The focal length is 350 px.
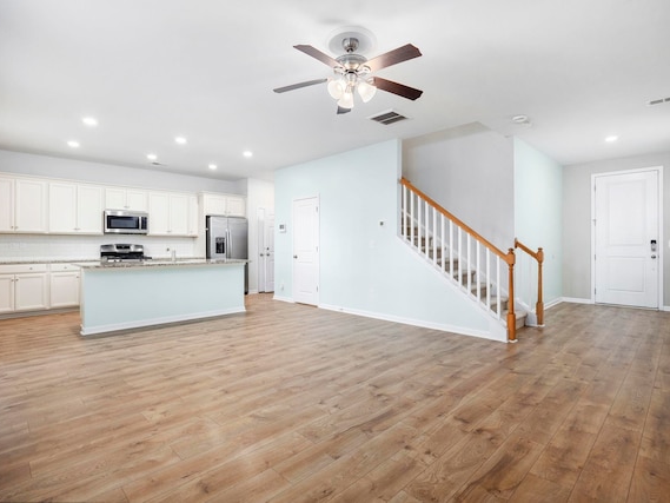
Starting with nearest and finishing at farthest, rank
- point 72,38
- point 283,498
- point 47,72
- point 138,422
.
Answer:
point 283,498 < point 138,422 < point 72,38 < point 47,72

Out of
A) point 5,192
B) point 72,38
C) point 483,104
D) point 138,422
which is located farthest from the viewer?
point 5,192

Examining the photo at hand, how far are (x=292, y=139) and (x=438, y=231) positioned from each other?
2970mm

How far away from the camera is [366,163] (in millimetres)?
5952

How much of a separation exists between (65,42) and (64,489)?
10.5 feet

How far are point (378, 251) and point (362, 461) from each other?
4.05m

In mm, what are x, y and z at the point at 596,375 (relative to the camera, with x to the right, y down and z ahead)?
(2380, 1126, 3246)

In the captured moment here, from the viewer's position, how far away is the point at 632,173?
6532 mm

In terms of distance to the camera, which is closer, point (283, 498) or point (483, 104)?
point (283, 498)

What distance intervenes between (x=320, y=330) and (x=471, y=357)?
6.60 ft

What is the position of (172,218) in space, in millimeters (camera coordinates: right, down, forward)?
(-3597, -730, 7761)

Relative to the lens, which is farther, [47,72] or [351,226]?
[351,226]

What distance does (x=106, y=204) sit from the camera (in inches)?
270

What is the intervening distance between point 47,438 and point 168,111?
3.60 meters

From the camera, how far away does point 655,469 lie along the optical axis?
1895 millimetres

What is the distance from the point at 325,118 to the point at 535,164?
3.83 metres

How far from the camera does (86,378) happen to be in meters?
3.11

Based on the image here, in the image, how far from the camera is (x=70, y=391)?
284 centimetres

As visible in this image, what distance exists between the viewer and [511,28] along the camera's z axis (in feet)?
8.80

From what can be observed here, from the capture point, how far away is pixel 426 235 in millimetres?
5216

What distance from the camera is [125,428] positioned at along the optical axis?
7.47 ft

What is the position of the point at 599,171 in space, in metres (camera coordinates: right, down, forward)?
(5.11, -1.55, 6.88)

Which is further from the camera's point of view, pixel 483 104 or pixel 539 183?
pixel 539 183
